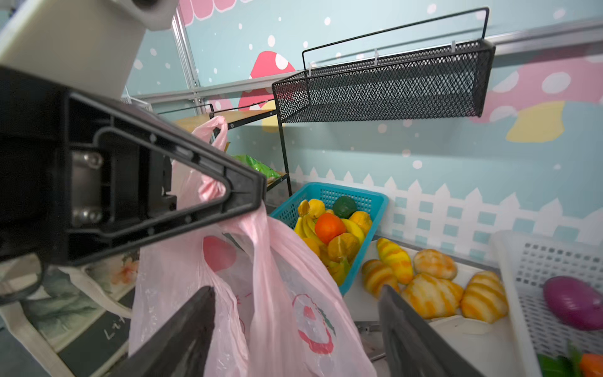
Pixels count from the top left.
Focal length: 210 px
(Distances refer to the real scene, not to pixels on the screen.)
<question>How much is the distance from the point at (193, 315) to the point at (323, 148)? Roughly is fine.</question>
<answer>Around 61 cm.</answer>
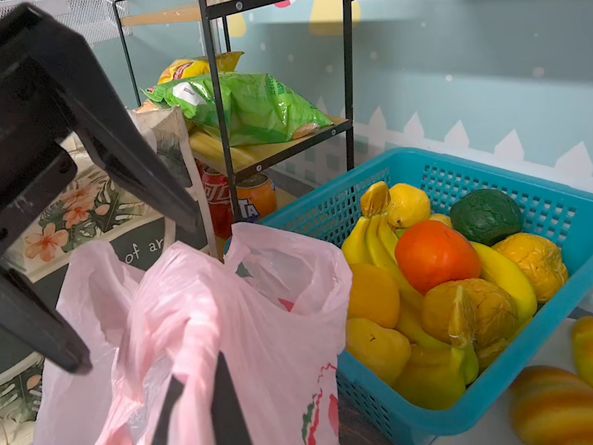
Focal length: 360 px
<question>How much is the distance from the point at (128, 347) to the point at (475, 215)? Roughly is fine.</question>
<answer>Around 46 cm.</answer>
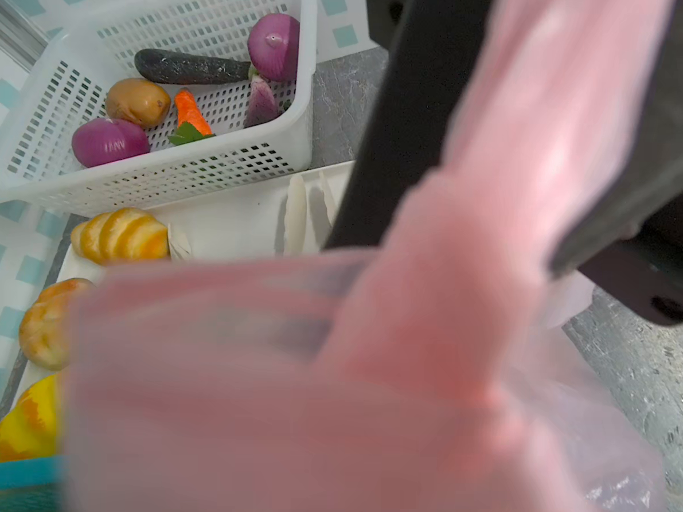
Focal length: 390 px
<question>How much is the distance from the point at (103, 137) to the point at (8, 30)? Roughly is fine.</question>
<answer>Around 19 cm.</answer>
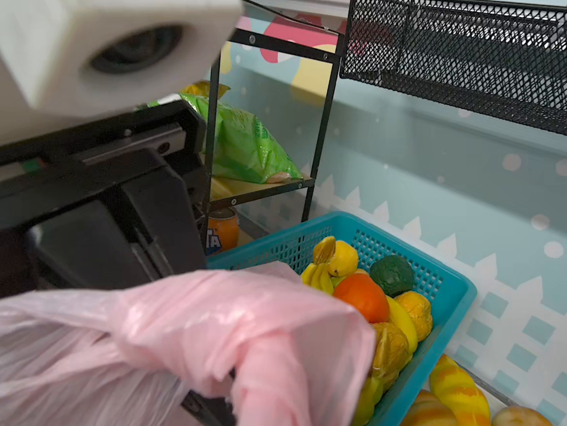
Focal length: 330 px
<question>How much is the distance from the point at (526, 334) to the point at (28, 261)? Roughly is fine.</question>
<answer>Around 57 cm.</answer>
